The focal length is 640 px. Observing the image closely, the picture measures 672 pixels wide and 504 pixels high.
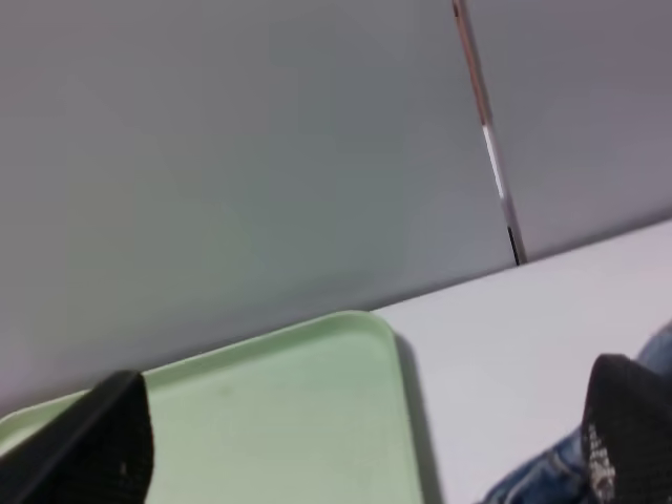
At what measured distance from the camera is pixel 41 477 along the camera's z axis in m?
0.075

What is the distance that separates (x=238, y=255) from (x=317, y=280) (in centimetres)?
4.6

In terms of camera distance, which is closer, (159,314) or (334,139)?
(334,139)

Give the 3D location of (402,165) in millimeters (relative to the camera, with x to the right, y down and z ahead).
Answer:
(33, -41, 312)

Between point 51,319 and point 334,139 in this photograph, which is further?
point 51,319

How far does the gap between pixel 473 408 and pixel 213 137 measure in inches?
6.70

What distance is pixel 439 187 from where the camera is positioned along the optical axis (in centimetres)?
31.9

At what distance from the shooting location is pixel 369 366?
0.321m

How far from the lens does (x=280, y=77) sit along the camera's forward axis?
11.16 inches

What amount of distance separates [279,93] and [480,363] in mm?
154

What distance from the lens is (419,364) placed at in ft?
1.020

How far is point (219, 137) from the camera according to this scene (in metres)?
0.299

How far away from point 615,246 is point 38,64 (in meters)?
0.285

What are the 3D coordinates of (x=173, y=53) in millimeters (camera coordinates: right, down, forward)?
(-69, -85, 276)

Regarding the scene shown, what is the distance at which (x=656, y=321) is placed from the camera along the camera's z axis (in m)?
0.280

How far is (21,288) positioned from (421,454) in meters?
0.230

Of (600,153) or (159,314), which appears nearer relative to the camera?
(600,153)

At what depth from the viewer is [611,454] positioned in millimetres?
100

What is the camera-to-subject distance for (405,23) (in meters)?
0.272

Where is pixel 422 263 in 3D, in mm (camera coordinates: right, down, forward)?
(48, 7, 347)

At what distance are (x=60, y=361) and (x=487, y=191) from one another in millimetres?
267
